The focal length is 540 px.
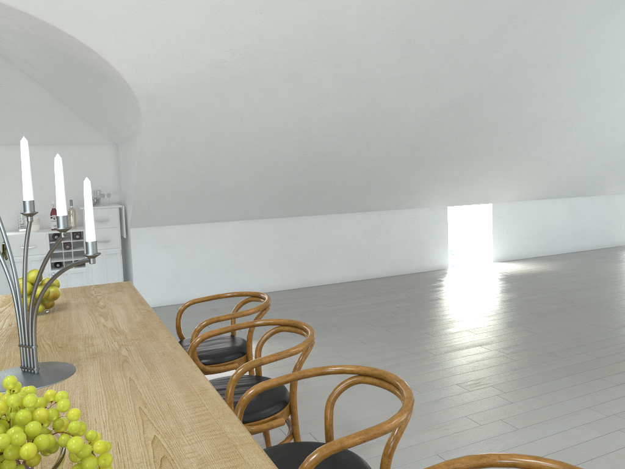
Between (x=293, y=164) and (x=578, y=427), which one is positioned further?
(x=293, y=164)

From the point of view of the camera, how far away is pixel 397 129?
5.82 meters

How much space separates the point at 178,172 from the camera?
5.37 metres

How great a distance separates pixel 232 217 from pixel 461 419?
3.93m

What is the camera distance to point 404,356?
163 inches

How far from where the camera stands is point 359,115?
17.8ft

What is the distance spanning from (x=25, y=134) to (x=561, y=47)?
5767 millimetres

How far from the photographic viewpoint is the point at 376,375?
1838 mm

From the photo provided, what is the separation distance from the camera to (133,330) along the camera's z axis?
2193 millimetres

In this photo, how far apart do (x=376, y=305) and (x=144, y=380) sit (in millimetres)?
4374

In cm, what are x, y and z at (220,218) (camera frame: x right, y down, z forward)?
(-107, 1, 632)

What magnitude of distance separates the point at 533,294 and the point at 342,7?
381cm

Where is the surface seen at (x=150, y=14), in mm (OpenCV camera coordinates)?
(-1132, -1424, 3780)

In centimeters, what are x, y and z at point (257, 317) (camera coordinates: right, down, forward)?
(-29, 53, 291)

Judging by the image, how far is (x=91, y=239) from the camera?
1.53 metres

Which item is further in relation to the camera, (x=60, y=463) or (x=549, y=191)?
(x=549, y=191)

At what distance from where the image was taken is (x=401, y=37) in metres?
4.68

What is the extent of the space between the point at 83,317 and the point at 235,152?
313 cm

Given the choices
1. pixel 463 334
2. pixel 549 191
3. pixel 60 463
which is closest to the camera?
pixel 60 463

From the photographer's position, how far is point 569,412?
3.09 meters

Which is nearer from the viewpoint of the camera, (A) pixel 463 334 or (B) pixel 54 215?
(A) pixel 463 334

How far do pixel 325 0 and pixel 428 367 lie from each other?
2.83 metres

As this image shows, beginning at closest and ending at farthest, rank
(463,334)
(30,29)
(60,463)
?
(60,463), (30,29), (463,334)
